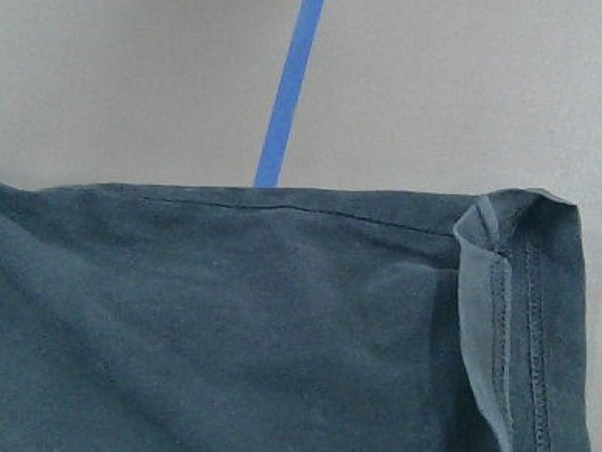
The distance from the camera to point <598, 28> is 316 mm.
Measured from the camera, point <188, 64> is 330 mm away.
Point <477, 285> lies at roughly 275 mm from the camera.
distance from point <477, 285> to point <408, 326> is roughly 31 mm
